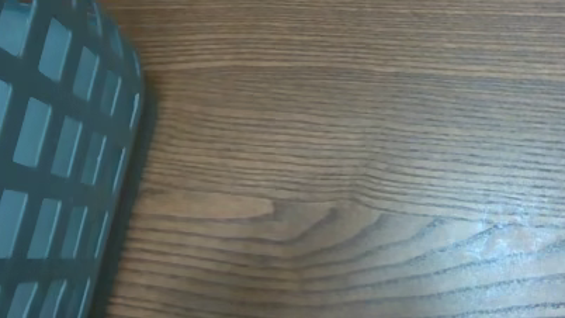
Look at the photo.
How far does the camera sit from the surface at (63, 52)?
7.7 inches
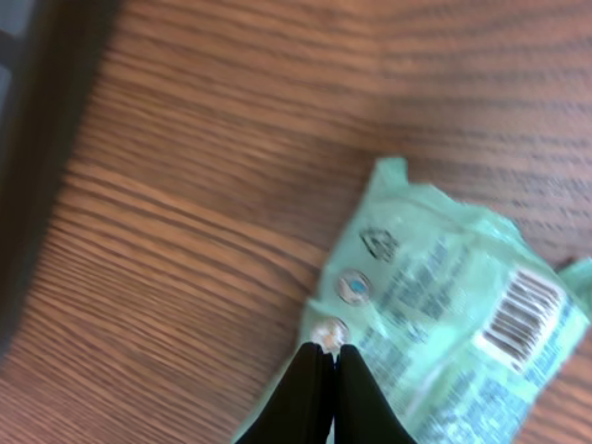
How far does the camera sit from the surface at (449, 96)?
5.5 inches
